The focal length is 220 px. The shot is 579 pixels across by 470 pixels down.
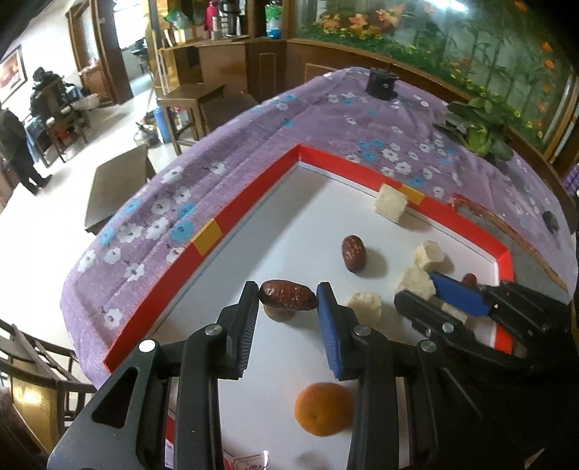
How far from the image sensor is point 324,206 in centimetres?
20.0

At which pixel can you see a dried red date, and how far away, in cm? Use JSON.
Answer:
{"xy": [288, 295], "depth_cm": 11.4}

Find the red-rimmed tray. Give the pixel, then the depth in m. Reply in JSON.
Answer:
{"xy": [232, 221], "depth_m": 0.177}

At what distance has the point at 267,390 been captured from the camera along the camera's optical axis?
0.11m

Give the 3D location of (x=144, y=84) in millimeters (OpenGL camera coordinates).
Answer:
(-2307, 2451, -2423)

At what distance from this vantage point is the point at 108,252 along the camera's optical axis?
0.16m

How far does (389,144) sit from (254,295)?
0.29 metres

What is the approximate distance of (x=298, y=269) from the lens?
0.16 metres

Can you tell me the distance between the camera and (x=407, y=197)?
180 mm

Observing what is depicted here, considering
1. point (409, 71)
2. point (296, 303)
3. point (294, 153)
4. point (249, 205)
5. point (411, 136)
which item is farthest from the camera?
point (409, 71)

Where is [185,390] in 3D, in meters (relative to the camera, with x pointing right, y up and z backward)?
(-0.029, -0.045, -0.048)

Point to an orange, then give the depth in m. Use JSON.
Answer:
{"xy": [323, 409], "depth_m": 0.087}

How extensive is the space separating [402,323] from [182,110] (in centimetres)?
192.7

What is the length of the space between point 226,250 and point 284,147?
15.4cm

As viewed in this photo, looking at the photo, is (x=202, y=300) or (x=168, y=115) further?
(x=168, y=115)

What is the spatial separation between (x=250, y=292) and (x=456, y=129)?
47.5 cm

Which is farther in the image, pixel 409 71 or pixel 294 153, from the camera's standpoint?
pixel 409 71

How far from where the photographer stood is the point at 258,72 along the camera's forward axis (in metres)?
1.14

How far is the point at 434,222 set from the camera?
189 millimetres

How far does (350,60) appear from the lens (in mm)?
925
